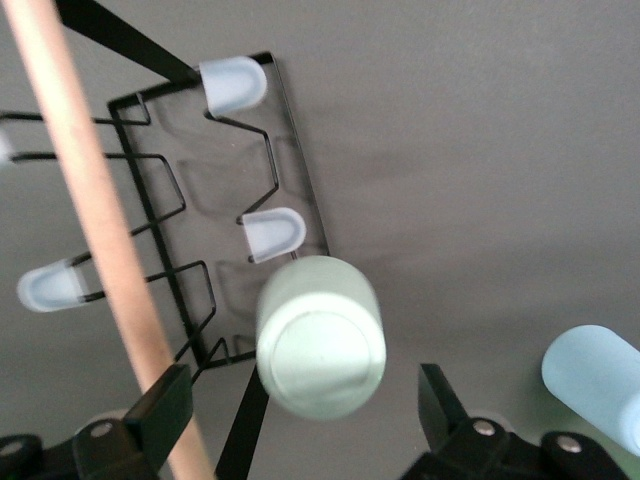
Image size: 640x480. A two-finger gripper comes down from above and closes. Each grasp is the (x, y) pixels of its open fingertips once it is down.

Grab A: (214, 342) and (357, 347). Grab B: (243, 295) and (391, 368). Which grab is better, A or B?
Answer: B

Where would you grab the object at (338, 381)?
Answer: [[240, 331], [399, 327]]

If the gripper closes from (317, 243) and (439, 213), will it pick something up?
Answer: No

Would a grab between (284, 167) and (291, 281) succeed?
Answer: No

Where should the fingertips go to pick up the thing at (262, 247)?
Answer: [[273, 182], [289, 267]]

